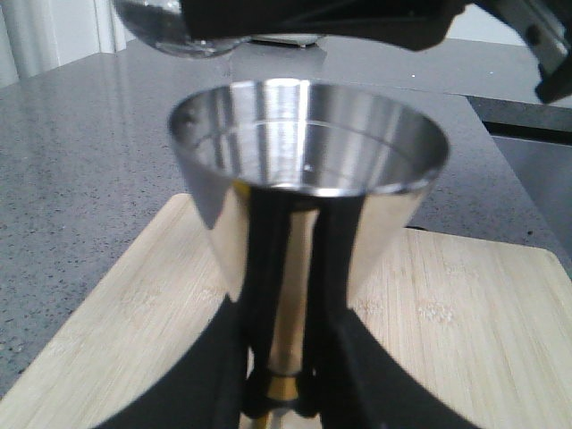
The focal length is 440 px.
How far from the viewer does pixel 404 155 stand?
79mm

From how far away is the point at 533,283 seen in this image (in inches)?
10.86

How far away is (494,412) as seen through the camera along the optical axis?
0.640 ft

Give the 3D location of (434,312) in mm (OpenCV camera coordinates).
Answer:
(82, 64, 246)

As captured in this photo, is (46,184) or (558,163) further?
(558,163)

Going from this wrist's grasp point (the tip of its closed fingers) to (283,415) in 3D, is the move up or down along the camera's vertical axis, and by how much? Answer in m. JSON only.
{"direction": "down", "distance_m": 0.025}

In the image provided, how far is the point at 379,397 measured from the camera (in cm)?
6.9

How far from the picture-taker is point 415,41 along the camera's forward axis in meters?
0.121

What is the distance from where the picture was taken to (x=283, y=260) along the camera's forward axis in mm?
64

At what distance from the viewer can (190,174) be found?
0.066m

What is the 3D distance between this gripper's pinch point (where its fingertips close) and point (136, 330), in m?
0.131

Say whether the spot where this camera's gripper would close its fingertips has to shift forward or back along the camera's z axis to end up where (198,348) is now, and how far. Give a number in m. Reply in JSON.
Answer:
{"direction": "back", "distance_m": 0.035}

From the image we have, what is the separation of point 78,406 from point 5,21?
0.575 metres

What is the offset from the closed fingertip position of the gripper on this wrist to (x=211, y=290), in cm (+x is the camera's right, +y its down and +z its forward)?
(-4.2, 2.0, 13.2)

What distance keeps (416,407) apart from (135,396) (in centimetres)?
15.8

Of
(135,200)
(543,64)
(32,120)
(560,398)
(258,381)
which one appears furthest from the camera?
(32,120)

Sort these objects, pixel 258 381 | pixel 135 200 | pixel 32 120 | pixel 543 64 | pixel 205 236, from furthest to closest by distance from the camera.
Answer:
pixel 32 120 → pixel 135 200 → pixel 205 236 → pixel 543 64 → pixel 258 381

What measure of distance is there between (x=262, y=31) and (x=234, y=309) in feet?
0.226

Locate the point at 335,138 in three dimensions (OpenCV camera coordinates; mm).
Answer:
(10, -12, 91)

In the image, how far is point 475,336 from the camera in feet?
0.764

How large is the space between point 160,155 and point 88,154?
0.219ft

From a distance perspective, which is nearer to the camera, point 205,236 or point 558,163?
point 205,236

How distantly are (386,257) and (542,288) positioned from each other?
0.309 feet

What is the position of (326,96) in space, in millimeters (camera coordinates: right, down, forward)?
(8, -20, 90)

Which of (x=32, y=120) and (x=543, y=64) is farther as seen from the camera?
(x=32, y=120)

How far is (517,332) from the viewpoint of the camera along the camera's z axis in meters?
0.238

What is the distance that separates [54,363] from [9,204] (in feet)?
0.625
